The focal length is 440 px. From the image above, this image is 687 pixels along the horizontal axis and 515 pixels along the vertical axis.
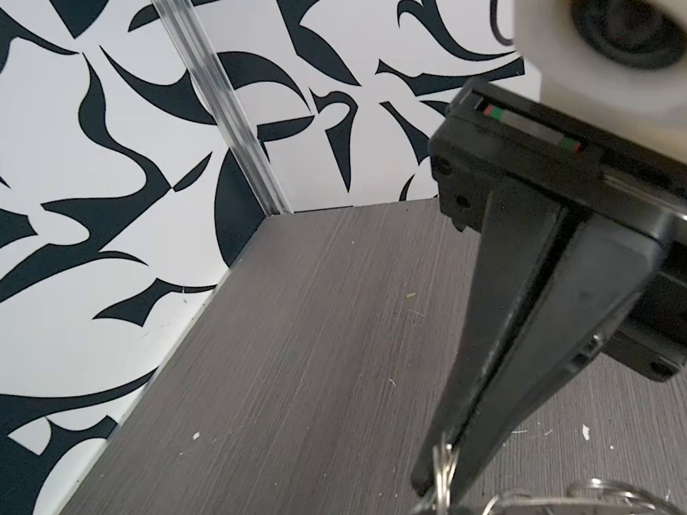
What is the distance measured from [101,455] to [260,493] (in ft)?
0.694

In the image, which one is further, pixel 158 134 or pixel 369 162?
pixel 369 162

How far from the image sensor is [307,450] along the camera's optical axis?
42.2 centimetres

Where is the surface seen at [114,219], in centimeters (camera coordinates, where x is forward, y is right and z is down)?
(61.9, -26.9, -4.1)

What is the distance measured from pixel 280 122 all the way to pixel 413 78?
0.778ft

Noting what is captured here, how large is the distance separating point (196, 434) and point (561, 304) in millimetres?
474

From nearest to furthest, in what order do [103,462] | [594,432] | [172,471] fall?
[594,432] → [172,471] → [103,462]

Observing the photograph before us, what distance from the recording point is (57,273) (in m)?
0.555

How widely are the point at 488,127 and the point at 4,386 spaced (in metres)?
0.542

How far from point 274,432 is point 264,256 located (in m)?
0.321

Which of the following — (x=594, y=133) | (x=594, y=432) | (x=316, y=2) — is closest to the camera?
(x=594, y=133)

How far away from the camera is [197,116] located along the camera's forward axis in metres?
0.754

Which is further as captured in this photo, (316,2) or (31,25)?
(316,2)

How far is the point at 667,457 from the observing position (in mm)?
283

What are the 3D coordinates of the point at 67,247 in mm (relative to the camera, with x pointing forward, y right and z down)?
(569, -293, -8)

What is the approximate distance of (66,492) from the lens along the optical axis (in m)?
0.526

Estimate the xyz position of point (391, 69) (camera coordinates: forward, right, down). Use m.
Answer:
(0.658, 0.077, -0.256)

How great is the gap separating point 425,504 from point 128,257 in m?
0.594

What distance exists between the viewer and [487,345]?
0.339ft

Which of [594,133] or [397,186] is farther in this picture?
[397,186]

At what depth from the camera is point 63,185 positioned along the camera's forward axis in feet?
1.885

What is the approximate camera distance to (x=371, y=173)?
2.541 feet

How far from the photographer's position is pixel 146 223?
25.79 inches
